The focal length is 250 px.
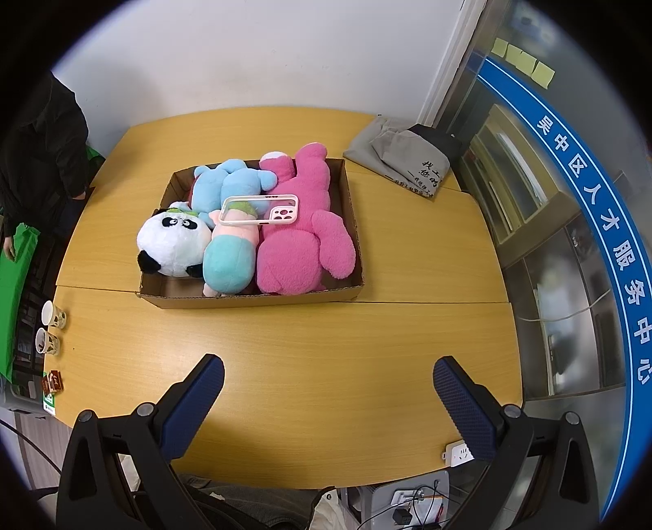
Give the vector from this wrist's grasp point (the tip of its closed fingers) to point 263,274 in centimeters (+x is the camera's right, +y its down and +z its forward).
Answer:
(-10.7, -4.6, 28.3)

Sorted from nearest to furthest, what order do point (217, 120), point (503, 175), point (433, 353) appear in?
point (433, 353) → point (503, 175) → point (217, 120)

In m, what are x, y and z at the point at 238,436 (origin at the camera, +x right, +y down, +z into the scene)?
(-0.166, 0.298, 0.389)

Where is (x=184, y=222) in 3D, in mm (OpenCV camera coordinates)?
(-274, -112, 421)

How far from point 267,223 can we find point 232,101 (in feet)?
2.491

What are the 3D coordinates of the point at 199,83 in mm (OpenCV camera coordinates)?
(-494, -770, 653)

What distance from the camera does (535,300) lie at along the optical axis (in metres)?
0.512

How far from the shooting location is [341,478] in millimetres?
379

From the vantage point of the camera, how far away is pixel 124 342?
1.361 feet

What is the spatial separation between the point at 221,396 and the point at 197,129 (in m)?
0.883

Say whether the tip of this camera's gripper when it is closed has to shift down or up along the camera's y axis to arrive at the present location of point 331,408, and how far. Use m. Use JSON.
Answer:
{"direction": "down", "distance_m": 0.209}

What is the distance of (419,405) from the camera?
17.92 inches

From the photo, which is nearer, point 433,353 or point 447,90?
point 433,353

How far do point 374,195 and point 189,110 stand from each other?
863 millimetres

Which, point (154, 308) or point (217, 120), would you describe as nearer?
point (154, 308)

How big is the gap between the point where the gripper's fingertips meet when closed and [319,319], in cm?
37.7

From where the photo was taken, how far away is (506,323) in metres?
0.562

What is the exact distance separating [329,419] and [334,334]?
0.172 meters

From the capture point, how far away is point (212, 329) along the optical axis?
46.5 cm

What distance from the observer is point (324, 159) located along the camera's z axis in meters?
0.557

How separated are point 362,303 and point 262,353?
232 mm

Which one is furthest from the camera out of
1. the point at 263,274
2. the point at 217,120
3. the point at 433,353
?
the point at 217,120

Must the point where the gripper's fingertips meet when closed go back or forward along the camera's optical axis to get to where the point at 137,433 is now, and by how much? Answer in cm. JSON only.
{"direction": "back", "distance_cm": 7.9}

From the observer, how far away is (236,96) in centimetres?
75.0

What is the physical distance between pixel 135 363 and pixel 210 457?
0.253m

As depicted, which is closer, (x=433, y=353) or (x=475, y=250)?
(x=433, y=353)

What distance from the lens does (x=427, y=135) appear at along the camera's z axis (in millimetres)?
739
